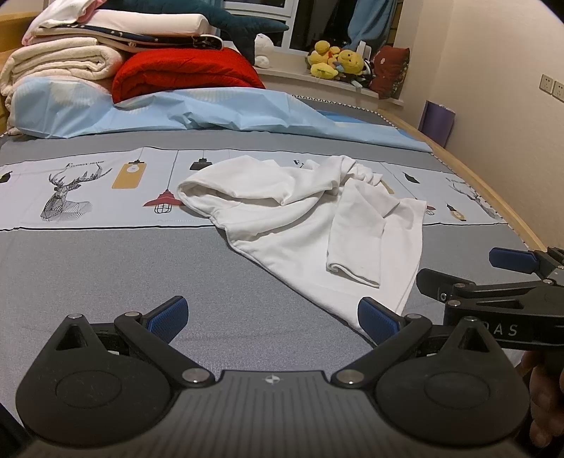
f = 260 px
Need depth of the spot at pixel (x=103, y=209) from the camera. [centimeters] About 41.3 centimeters.
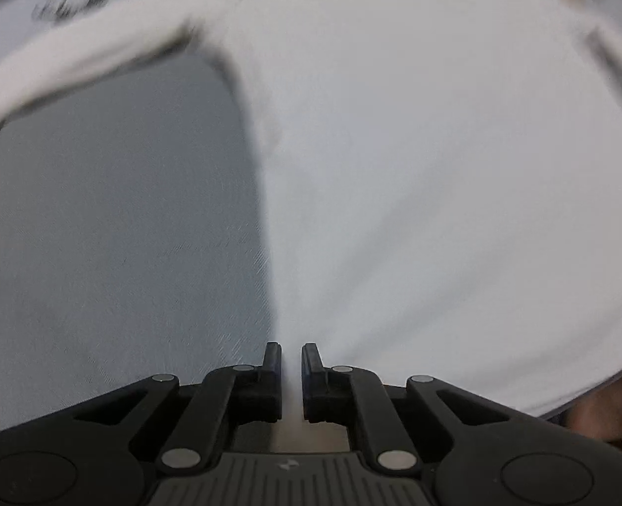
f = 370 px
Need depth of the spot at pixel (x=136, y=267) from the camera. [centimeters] About 21.2 centimeters.
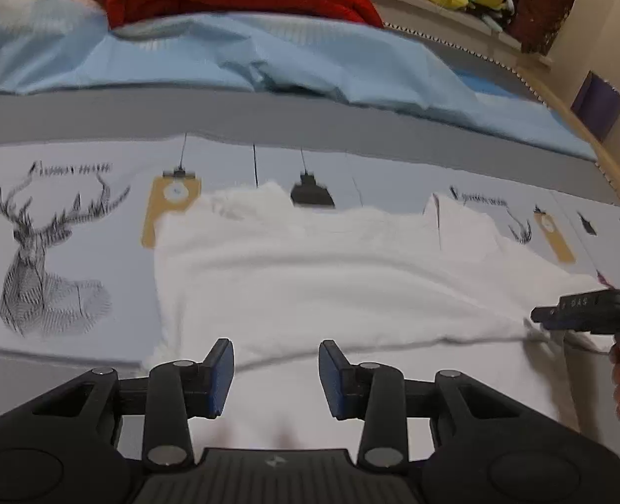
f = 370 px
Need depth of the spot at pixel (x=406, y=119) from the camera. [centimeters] About 66.7 centimeters.
